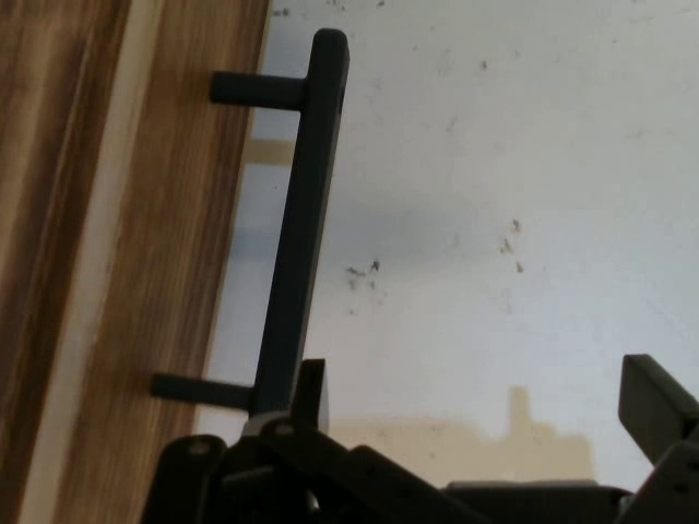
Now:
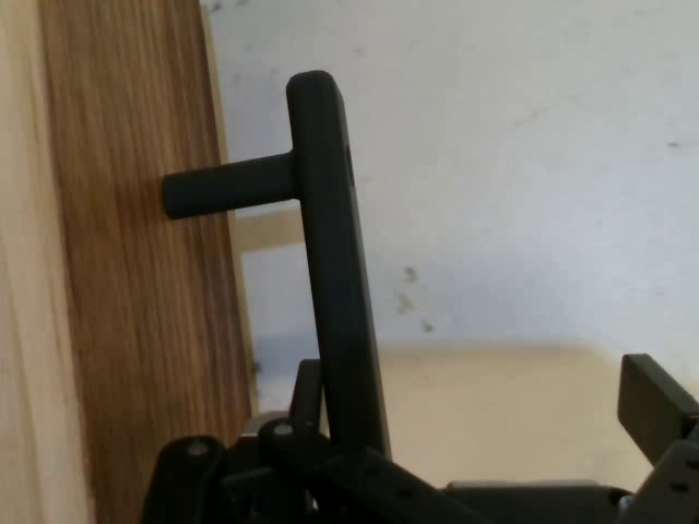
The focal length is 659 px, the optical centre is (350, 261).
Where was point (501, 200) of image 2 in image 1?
[600, 189]
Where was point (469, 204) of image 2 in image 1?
[574, 186]
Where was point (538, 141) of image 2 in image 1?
[640, 154]
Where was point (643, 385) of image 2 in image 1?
on the gripper
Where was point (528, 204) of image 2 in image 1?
[620, 197]
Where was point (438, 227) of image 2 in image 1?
[546, 196]
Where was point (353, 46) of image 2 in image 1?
[516, 49]
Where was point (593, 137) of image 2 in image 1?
[681, 161]
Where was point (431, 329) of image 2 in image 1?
[521, 269]
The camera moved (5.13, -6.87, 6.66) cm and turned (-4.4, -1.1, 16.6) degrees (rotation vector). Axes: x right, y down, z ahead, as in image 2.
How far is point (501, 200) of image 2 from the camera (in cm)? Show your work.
Same point in image 1: (600, 189)
Lens distortion: small
With the camera's turn undone = (600, 189) rotated by (4.4, 1.1, -16.6) degrees = (579, 65)
Shift in y = 65 - 200 = -135 px
Pixels from centre = 65 - 261 = -196 px
Depth = (focal length · move down - pixels from centre · move ahead) / shift = (659 · (-6.87) - (-196) · 6.66) / (-135) = (-4527.33 - (-1305.36)) / (-135) = -3221.97 / (-135) = 23.9 cm
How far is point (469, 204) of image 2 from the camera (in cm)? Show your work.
Same point in image 1: (574, 186)
Lens distortion: small
With the camera's turn undone = (574, 186) rotated by (4.4, 1.1, -16.6) degrees = (553, 70)
Shift in y = 70 - 204 = -134 px
Pixels from centre = 70 - 261 = -191 px
Depth = (focal length · move down - pixels from centre · move ahead) / shift = (659 · (-6.87) - (-191) · 6.66) / (-134) = (-4527.33 - (-1272.06)) / (-134) = -3255.27 / (-134) = 24.3 cm
